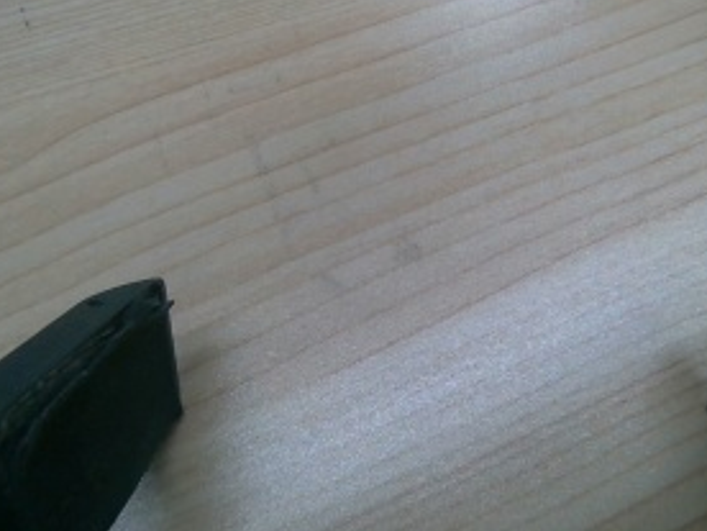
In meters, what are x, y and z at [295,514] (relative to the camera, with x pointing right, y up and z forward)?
(-0.009, -0.040, 0.090)

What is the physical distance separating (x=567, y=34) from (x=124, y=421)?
0.417ft

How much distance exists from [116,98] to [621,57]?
119mm

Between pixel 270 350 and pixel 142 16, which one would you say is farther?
pixel 142 16

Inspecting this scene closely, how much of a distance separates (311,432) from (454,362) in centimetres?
2.8

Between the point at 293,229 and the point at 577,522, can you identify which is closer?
the point at 577,522

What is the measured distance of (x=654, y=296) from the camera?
0.10 metres

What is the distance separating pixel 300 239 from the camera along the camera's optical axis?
0.368 feet

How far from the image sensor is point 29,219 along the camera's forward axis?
118mm

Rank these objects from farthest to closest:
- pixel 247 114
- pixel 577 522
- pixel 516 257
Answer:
pixel 247 114
pixel 516 257
pixel 577 522

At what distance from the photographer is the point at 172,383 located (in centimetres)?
8.9

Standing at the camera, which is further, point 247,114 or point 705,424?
point 247,114

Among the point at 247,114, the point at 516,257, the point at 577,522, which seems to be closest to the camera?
the point at 577,522

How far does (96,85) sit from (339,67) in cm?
5.7

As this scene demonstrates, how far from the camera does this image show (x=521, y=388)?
0.10 meters

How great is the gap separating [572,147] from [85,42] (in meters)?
0.12

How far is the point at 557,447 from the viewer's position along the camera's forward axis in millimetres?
91

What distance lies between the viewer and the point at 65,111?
0.13m

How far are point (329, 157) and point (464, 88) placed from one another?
3.6cm

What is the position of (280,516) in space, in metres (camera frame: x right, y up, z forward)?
(-0.012, -0.040, 0.090)

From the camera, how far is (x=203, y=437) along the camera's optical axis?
0.10 meters

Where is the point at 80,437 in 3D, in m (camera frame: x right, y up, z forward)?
(-0.031, -0.020, 0.066)

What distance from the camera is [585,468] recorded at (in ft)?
0.29
